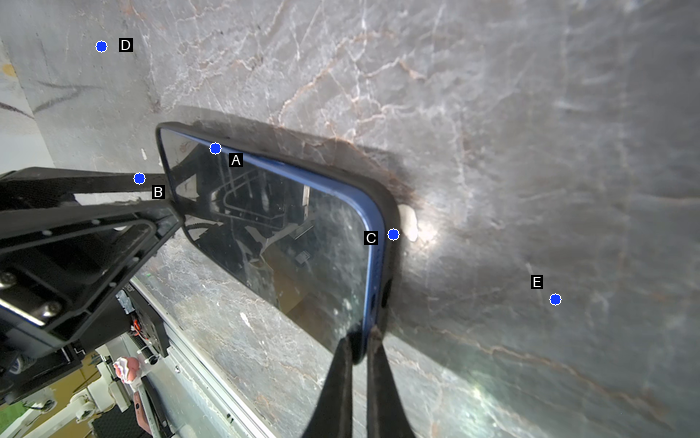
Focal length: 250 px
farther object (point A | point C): point A
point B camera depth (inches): 6.1
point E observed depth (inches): 2.6
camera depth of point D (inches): 7.0
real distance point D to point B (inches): 4.1
